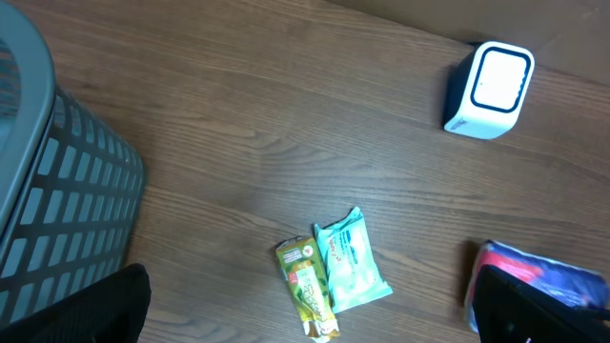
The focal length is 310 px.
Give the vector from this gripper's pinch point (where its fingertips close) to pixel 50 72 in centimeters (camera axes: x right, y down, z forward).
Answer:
(-16.1, -9.7, 9.8)

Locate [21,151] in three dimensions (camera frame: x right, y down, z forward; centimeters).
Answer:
(-17.0, -1.2, 18.3)

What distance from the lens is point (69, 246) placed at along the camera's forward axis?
0.892ft

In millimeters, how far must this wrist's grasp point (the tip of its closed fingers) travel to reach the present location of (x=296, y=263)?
327

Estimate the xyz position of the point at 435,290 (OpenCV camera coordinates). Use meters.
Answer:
(0.193, 0.177, 0.463)

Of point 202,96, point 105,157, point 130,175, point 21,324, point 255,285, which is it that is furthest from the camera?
point 202,96

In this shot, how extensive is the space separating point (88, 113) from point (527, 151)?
0.612m

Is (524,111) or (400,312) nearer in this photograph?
(400,312)

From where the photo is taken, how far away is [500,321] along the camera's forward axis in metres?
0.077

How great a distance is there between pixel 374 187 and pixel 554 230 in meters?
0.303

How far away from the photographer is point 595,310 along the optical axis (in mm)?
378

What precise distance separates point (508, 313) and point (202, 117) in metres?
0.467

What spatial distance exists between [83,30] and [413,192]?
0.576m

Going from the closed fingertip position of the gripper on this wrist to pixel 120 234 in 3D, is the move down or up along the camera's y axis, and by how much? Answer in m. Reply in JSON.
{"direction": "down", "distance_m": 0.044}

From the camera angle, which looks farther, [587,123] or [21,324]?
[587,123]

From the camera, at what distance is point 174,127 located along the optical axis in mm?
469

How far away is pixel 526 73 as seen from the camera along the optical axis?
439mm

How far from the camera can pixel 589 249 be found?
0.493m

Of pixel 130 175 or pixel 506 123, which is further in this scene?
pixel 506 123

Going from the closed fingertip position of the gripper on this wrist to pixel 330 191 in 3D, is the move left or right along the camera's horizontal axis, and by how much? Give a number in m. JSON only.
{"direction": "right", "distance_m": 0.036}

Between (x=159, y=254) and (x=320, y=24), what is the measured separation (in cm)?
44.0

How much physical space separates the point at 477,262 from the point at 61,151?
20.06 inches

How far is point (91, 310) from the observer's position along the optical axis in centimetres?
7.0

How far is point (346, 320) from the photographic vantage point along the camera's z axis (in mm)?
446

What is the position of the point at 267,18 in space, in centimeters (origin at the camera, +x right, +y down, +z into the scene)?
(-6.5, -25.5, 50.8)

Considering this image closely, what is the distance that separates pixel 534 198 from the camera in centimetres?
49.9

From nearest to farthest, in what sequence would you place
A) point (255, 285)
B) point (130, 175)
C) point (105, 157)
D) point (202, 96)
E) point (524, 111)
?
point (105, 157), point (130, 175), point (255, 285), point (202, 96), point (524, 111)
